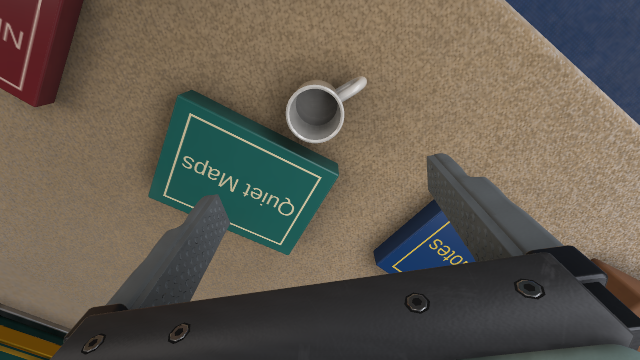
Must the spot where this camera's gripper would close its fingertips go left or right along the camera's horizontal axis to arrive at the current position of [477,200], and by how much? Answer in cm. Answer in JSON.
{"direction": "right", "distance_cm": 5.5}

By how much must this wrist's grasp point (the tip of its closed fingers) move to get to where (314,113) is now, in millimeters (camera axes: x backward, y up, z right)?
(-219, 94, -8)

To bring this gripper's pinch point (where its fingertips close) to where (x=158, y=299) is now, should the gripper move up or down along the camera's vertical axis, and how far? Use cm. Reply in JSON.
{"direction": "down", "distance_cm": 3.5}

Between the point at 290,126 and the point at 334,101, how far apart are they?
77mm

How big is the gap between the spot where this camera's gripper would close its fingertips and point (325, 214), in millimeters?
301

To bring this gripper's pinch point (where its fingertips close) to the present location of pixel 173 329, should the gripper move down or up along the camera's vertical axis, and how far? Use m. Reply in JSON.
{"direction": "down", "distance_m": 0.027}

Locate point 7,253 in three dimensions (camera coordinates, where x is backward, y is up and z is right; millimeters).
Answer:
(-503, -131, -556)

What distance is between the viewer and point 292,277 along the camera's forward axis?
51.2 centimetres

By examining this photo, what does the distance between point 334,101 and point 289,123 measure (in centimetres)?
7.7

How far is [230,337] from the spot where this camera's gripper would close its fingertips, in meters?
0.101

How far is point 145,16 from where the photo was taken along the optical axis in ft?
1.085

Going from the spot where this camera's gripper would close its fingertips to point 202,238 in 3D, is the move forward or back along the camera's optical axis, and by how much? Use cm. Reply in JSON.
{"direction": "back", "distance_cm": 2.3}

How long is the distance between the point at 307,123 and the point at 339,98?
79 mm

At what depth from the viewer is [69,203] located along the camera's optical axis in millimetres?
451

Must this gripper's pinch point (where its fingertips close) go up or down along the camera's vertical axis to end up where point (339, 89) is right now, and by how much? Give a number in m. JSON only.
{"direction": "up", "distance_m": 0.117}

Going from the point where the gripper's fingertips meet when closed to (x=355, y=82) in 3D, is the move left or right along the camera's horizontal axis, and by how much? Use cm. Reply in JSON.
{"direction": "right", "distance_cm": 3.8}

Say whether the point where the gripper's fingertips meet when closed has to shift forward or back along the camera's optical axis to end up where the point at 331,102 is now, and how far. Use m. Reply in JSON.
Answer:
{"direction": "forward", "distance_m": 0.212}

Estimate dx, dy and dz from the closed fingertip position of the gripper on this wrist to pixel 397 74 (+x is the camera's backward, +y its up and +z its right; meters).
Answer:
(-0.200, 0.138, 0.096)

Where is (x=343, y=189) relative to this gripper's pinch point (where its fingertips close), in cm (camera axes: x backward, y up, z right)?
(-27.5, -0.8, 3.5)

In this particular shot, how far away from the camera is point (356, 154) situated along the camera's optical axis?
40.2 centimetres
